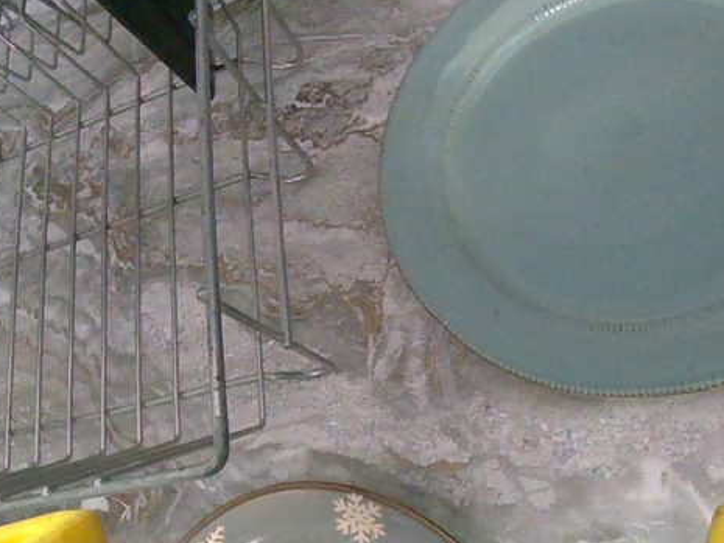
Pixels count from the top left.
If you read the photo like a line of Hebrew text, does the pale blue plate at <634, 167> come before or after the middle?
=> Before.
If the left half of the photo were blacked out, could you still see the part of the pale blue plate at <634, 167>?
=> Yes.
